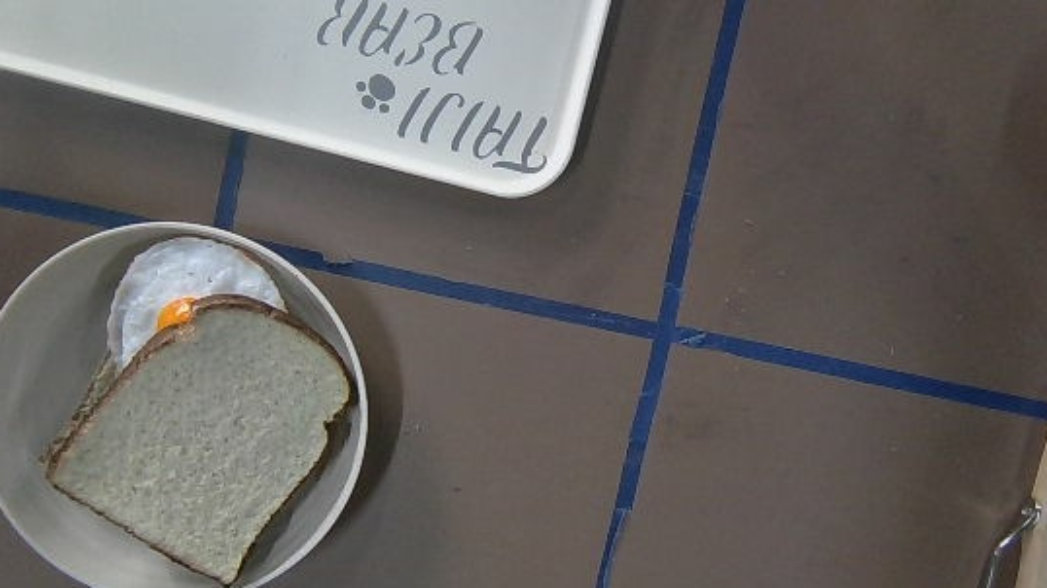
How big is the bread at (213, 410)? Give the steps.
Physical span ≈ 13.4 cm
Edge pixels: (133, 533), (279, 312)
Span in pixels = √((279 − 133)² + (533 − 312)²) = 265 px
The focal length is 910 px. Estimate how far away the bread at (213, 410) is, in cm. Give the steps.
Depth = focal length × physical span / span in pixels = 910 × 13.4 / 265 = 46.0 cm
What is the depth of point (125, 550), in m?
0.486
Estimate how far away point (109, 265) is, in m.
0.470
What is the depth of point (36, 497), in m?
0.477
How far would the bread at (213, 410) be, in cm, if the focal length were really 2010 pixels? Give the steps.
Depth = focal length × physical span / span in pixels = 2010 × 13.4 / 265 = 101.6 cm
